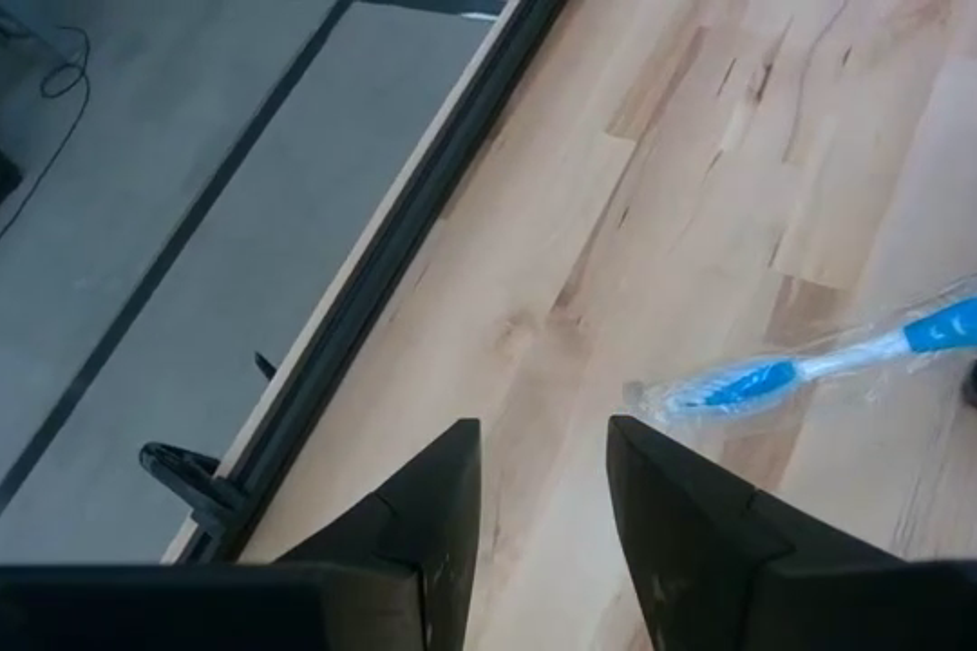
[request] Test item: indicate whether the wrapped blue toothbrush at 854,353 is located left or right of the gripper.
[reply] Going by the photo, right.
